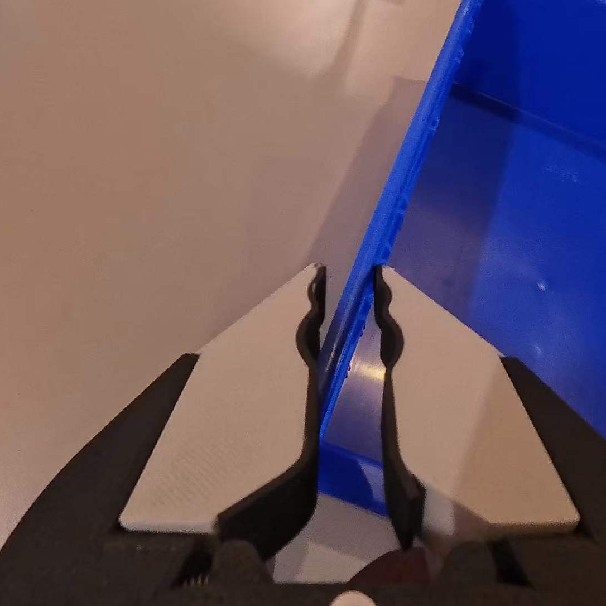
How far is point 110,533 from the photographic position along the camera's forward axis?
65 millimetres

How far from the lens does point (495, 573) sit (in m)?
0.058

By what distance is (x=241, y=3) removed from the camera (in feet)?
1.033

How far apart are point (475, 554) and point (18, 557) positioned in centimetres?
6.0

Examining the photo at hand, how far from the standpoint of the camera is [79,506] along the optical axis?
0.069 meters

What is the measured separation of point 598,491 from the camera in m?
0.063

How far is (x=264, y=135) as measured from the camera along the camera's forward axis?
272 mm

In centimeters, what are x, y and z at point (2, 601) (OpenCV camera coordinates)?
(-3.6, 3.6, 5.8)

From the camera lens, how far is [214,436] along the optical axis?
78 millimetres

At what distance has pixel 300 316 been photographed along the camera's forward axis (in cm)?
10.8

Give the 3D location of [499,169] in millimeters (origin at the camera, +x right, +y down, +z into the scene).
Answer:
(129, -85, 276)

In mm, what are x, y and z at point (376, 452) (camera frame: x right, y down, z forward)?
(36, 69, 202)

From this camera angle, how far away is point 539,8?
0.247 metres
